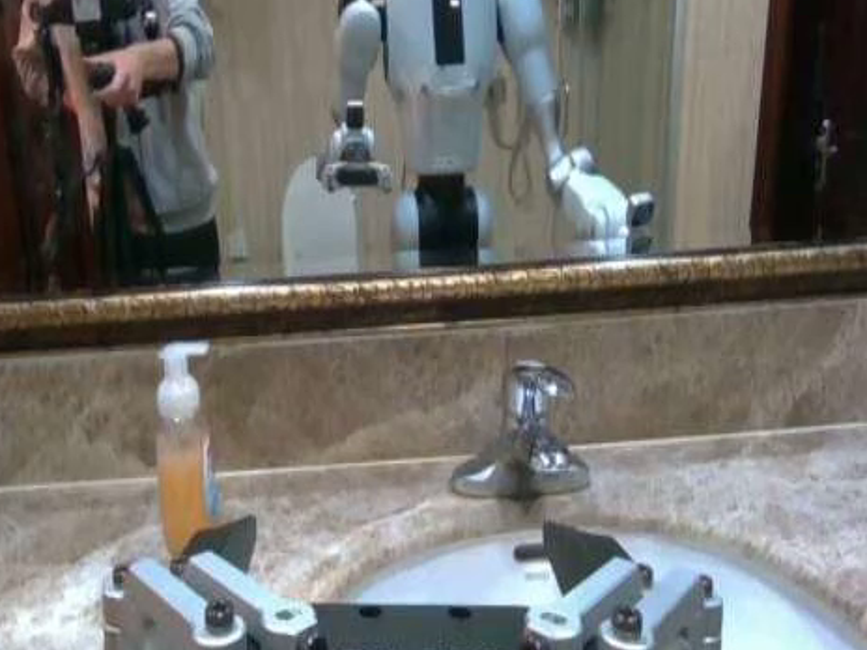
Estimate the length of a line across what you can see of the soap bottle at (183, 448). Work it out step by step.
Actual size ≈ 4.5 cm
Endpoints: (157, 451), (208, 447)
Apparent size = √((208 − 157)² + (451 − 447)²) = 51 px
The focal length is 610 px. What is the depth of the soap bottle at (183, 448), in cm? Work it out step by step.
Depth = focal length × actual size ÷ apparent size = 610 × 4.5 ÷ 51 = 53.8 cm
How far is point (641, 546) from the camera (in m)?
0.598
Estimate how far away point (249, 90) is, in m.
2.426
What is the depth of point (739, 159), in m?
1.976
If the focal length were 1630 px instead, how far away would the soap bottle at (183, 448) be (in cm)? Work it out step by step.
Depth = focal length × actual size ÷ apparent size = 1630 × 4.5 ÷ 51 = 143.8 cm
